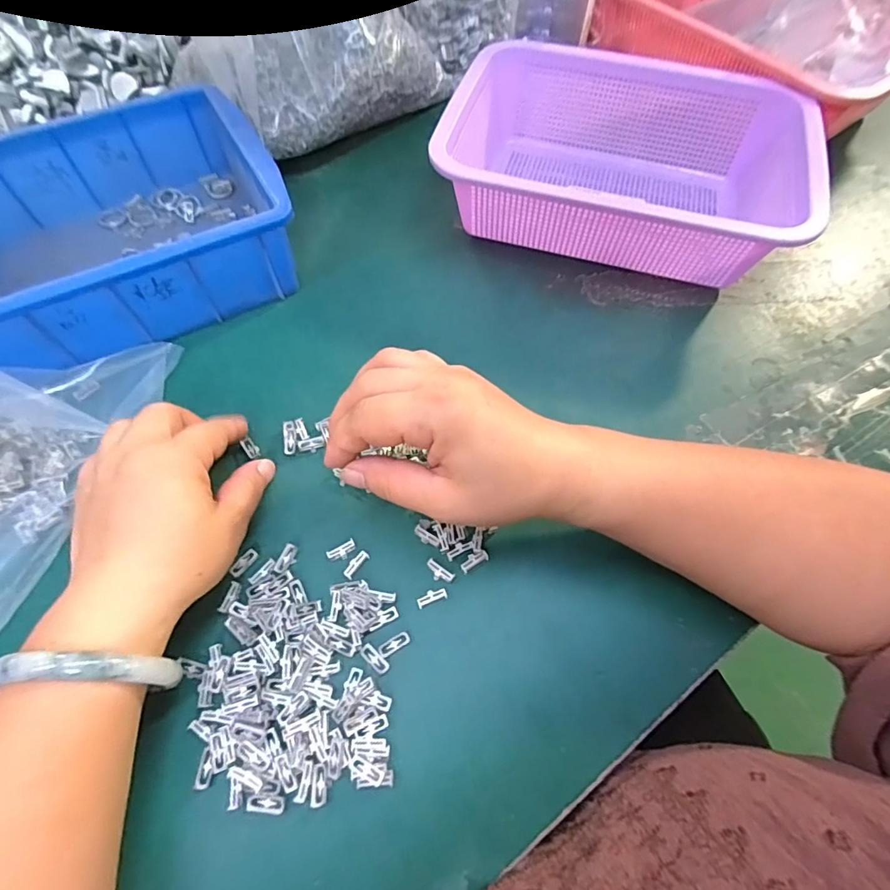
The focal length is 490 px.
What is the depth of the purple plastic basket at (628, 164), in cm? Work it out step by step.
Opposite edges: (432, 133), (830, 212)
Actual size ≈ 32.0 cm
Size in the image = √((830 - 432)² + (212 - 133)²) = 406 px
Distance from the camera = focal length × actual size / size in the image = 490 × 32.0 / 406 = 38.6 cm
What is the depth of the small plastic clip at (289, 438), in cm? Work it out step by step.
Opposite edges: (288, 420), (290, 456)
Actual size ≈ 2.2 cm
Size in the image = √((290 - 288)² + (456 - 420)²) = 36 px
Distance from the camera = focal length × actual size / size in the image = 490 × 2.2 / 36 = 29.9 cm
